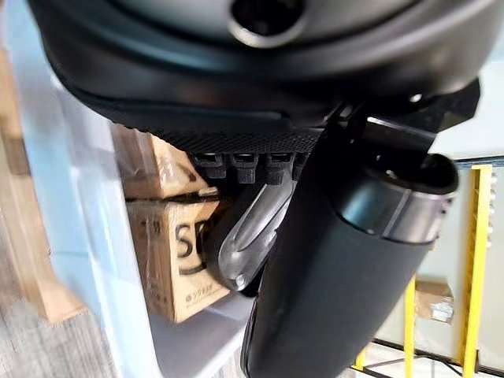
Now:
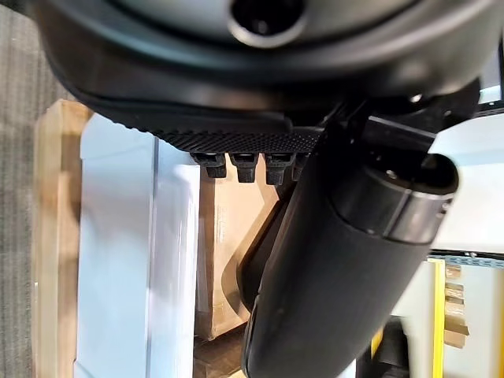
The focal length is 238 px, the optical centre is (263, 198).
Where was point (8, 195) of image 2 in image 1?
out of view
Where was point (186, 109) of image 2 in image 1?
on the gripper
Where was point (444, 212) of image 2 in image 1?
on the gripper
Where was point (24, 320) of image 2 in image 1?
out of view
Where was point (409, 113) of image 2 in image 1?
on the gripper
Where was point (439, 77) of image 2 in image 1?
on the gripper
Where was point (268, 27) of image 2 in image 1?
on the gripper
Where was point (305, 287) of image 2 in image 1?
on the gripper
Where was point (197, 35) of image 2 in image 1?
on the gripper
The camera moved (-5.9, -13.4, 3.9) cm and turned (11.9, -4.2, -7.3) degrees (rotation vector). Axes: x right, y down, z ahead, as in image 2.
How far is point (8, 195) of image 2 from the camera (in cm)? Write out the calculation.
Same point in image 1: out of view, so can't triangulate
Estimated depth ~ 39.8 cm
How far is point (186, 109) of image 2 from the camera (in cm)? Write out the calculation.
Same point in image 1: it moves with the camera, so can't triangulate
Estimated depth ~ 6.0 cm
